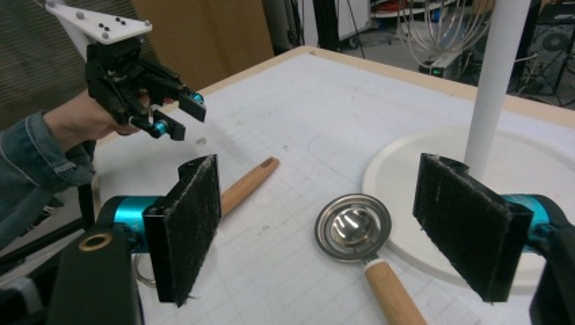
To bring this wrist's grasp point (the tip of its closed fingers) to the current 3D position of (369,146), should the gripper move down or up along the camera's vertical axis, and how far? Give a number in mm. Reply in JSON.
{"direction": "up", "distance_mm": 26}

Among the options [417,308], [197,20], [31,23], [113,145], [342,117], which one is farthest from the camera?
[31,23]

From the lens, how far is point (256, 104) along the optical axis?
557 mm

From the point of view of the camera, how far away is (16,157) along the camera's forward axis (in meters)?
0.357

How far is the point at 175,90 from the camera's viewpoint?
363 mm

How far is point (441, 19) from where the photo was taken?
2528 mm

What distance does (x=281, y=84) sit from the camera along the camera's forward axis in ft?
1.978

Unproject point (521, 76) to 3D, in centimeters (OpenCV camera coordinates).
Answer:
(113.6, -41.7, 142.3)

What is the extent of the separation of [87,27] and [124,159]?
0.248m

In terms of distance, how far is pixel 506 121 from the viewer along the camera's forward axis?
1.197 feet

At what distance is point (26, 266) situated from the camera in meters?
1.262

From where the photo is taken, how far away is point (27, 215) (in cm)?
39.3

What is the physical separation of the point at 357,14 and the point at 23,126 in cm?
255.4

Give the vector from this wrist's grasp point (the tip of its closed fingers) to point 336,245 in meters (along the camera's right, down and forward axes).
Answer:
(0.037, 0.071, 0.161)

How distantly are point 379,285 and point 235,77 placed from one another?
2.106 ft

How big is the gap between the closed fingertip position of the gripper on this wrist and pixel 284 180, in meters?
0.260

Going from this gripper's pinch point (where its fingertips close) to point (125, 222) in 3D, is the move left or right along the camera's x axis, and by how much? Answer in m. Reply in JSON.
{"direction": "left", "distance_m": 0.049}

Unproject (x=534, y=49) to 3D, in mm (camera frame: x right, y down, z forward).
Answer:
(1134, -518, 1345)

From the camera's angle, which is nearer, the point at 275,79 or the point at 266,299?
the point at 266,299

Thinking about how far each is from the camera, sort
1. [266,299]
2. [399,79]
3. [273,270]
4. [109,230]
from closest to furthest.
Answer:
[109,230], [266,299], [273,270], [399,79]

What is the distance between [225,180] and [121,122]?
14.3 cm

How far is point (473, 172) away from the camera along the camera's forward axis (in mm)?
270

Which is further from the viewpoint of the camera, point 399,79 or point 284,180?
point 399,79

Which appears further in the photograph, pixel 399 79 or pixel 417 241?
pixel 399 79

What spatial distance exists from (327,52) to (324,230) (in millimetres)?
578

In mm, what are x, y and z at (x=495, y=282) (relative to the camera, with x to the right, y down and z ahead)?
(49, 29, 69)

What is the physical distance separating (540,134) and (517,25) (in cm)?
20.7
